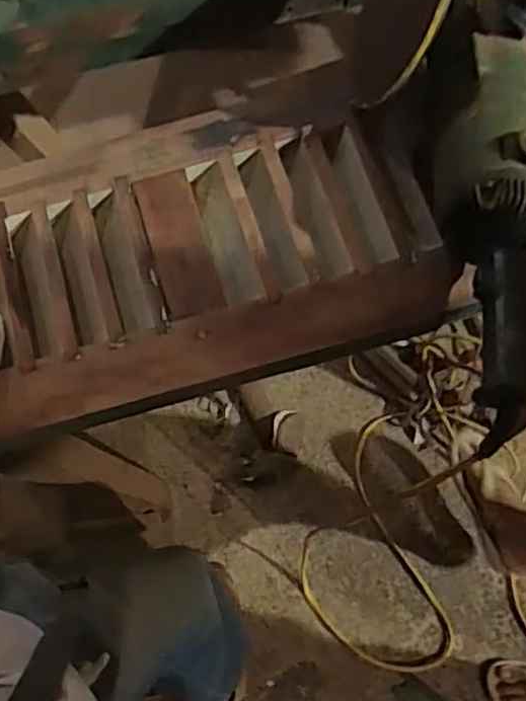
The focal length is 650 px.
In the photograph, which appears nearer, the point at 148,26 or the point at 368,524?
the point at 148,26

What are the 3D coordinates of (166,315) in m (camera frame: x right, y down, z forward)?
(-0.090, -0.029, 0.603)

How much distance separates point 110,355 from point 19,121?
0.630 m

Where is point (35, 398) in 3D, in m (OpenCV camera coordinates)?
(-0.203, 0.043, 0.559)

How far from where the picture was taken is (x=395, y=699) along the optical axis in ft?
3.721

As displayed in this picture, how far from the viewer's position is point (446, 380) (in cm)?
138.5

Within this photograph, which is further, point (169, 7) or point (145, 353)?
point (169, 7)

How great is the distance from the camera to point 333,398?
1388 mm

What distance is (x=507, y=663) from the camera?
1.172 meters

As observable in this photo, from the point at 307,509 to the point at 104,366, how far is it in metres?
0.795

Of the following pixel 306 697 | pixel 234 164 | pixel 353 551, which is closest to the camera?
pixel 234 164

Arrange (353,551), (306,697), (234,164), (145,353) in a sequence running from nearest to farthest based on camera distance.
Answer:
(145,353) < (234,164) < (306,697) < (353,551)

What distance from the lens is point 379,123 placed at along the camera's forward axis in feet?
2.307

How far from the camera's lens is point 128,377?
575 mm

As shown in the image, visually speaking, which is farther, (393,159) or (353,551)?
(353,551)

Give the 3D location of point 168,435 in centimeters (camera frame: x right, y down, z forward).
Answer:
(-19.8, 17.9, 132.5)

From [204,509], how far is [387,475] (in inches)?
14.93

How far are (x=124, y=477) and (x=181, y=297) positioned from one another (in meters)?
0.529

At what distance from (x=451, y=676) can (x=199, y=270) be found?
3.121 feet

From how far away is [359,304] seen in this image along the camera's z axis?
0.607 m

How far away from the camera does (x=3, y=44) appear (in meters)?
0.692

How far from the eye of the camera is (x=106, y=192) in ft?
2.179

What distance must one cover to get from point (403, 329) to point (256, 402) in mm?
772
